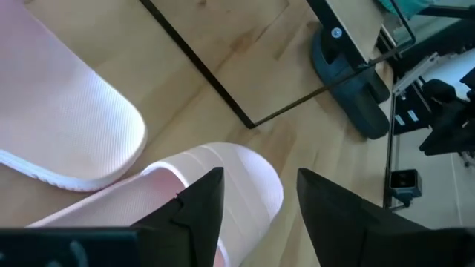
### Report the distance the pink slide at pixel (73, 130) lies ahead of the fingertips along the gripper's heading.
58 millimeters

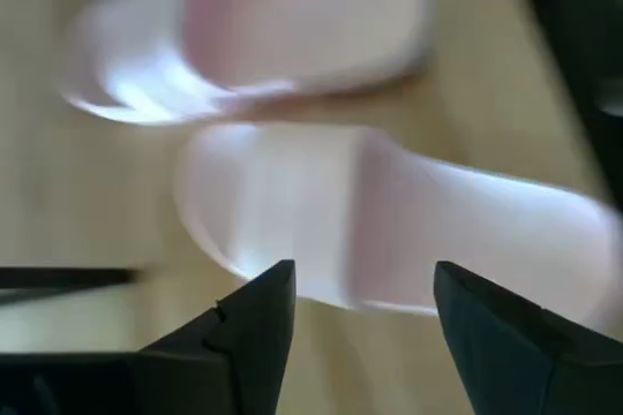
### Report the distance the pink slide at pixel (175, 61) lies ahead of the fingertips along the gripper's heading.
187 millimeters

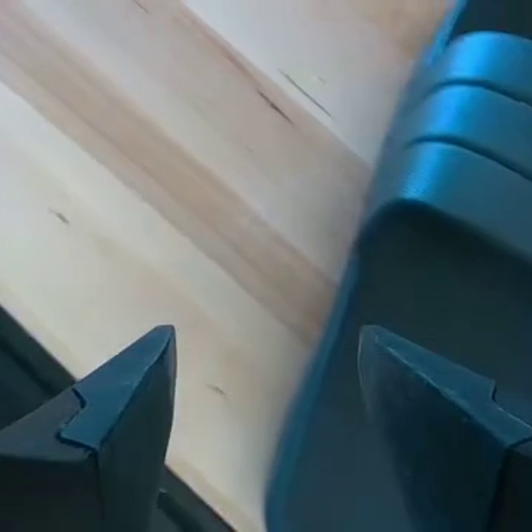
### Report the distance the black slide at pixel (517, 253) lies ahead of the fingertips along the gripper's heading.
21 millimeters

